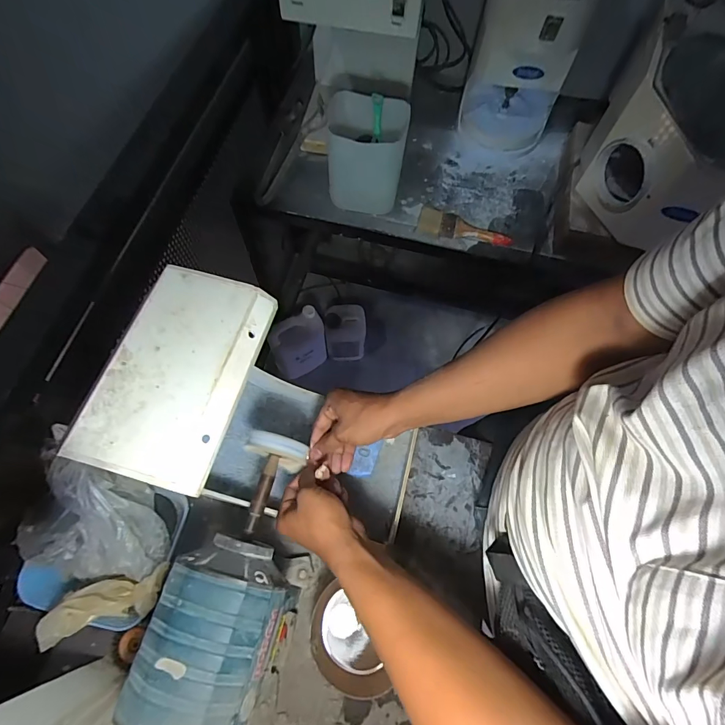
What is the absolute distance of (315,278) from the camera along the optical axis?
159.3 cm

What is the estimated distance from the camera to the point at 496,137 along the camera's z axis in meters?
0.946

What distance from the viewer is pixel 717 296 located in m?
0.280

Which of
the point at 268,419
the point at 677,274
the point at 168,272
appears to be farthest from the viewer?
the point at 268,419

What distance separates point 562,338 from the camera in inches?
15.57

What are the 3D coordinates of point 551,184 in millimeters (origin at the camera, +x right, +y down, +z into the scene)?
(431, -407, 912)

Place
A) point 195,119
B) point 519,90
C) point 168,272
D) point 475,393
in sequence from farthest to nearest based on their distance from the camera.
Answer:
point 519,90 → point 195,119 → point 475,393 → point 168,272

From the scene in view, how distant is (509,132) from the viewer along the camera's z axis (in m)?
0.943

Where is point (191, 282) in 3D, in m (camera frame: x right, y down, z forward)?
(-0.160, -0.075, 0.374)

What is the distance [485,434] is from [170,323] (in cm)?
50.8

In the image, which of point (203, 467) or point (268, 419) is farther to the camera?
point (268, 419)

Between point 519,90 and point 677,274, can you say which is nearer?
point 677,274

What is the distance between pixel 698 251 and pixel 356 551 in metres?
0.389

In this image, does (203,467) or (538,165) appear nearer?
(203,467)

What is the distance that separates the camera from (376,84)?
970 millimetres

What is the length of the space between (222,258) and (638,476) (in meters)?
1.079

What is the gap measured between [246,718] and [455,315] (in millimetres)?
1392

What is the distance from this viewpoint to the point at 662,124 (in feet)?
1.980

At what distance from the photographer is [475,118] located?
0.942 metres

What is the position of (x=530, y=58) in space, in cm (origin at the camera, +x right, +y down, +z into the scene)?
(32.7, -59.2, 77.7)

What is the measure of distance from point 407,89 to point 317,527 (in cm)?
102.3

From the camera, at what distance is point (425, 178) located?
0.909 m

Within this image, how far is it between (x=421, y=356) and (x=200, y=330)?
122.6 centimetres
